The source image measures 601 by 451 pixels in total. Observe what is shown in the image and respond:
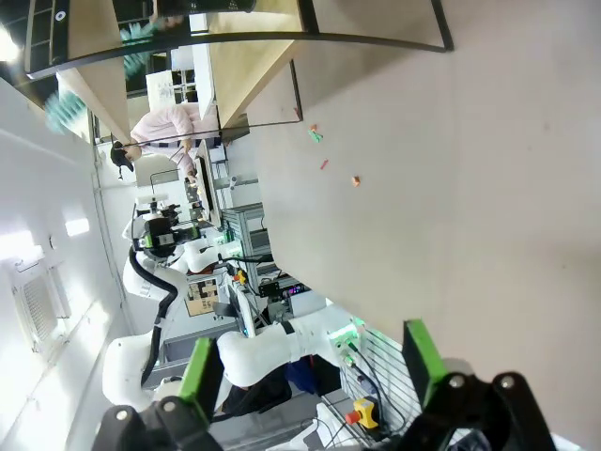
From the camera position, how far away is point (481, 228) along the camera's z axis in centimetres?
30.9

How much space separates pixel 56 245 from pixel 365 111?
3731 mm

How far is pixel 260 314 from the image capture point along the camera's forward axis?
2.760 metres

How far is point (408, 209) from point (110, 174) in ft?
19.883

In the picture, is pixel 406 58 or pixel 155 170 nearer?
pixel 406 58

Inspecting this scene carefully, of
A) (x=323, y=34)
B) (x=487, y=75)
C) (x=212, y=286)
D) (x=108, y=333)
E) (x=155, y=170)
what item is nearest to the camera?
(x=323, y=34)

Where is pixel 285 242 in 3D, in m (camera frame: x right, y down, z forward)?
(-0.040, 0.031, 0.928)

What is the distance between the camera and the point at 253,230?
276.3 centimetres

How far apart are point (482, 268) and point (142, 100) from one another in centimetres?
625.9

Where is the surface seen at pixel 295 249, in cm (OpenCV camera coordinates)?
(-1.4, 4.5, 86.2)

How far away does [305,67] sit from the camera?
0.581 metres

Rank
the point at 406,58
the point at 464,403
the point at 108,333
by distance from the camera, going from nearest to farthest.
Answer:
the point at 464,403 < the point at 406,58 < the point at 108,333

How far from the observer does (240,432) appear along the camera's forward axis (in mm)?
3422

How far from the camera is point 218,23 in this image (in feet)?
1.543

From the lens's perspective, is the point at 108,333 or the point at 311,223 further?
the point at 108,333

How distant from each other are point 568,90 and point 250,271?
7.450 feet

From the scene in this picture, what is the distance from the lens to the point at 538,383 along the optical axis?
25.6 cm

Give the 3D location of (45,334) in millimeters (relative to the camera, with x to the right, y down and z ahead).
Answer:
(-2190, 887, 2226)

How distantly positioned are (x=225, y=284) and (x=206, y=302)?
27.1 centimetres

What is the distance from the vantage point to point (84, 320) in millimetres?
3295

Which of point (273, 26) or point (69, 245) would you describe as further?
point (69, 245)

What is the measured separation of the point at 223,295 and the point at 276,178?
8.558ft

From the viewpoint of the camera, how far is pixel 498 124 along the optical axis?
260 mm
